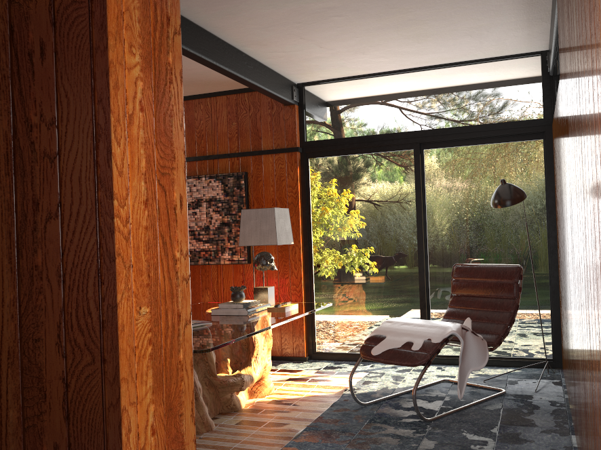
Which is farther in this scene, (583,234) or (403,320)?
(403,320)

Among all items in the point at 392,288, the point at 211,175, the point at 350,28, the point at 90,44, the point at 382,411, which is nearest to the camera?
the point at 90,44

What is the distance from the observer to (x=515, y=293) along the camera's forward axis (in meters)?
4.26

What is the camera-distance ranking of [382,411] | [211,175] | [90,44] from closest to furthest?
[90,44]
[382,411]
[211,175]

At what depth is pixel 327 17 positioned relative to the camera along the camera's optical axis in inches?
155

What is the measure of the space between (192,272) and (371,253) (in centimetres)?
180

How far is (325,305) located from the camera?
4410 mm

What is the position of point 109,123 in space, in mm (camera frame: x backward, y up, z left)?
(-1471, 247, 462)

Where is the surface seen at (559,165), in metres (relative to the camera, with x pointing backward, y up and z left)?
(-3.82, 0.38, -1.66)

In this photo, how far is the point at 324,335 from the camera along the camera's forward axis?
18.1ft

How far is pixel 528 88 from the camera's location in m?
4.89

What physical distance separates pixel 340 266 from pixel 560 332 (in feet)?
6.32

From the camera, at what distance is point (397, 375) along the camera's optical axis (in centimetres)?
480

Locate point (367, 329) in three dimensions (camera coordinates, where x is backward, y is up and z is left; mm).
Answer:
(-5385, -942, -601)

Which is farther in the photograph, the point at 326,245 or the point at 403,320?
the point at 326,245

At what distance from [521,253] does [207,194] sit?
2915 mm

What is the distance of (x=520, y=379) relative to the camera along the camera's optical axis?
14.7ft

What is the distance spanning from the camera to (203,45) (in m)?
4.05

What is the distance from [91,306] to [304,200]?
4257 mm

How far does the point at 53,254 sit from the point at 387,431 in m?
2.66

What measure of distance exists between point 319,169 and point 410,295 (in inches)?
55.6

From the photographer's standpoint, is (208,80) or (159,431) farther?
(208,80)

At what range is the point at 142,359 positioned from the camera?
1550 mm
